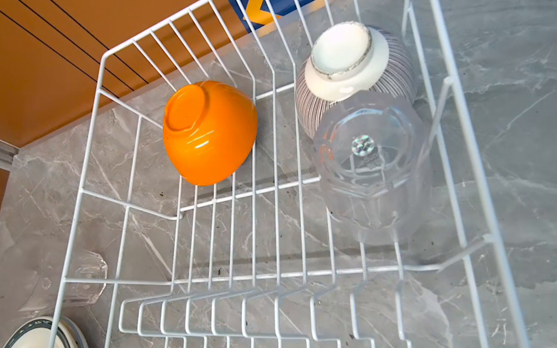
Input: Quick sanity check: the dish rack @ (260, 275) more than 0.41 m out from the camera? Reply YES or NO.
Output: NO
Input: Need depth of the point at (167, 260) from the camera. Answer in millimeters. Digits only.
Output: 364
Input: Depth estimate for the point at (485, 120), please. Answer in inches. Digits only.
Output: 10.9
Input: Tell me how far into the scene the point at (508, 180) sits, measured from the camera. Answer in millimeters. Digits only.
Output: 254
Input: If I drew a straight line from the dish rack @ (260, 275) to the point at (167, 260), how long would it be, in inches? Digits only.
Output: 5.3
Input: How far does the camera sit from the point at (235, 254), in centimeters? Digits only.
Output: 32.9
